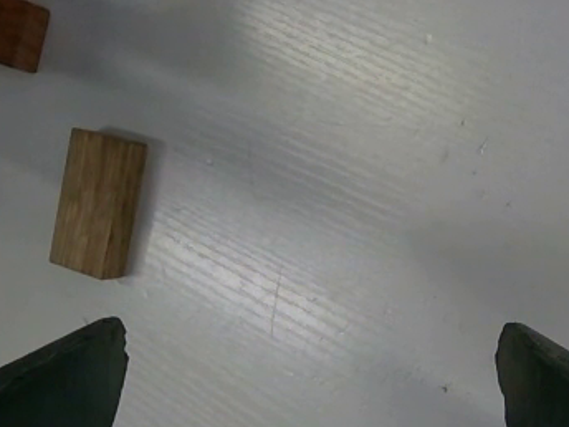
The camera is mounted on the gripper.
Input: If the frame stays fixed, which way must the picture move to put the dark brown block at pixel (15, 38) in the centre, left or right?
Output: Right.
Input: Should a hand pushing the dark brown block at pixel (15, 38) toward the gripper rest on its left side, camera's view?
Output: Yes.
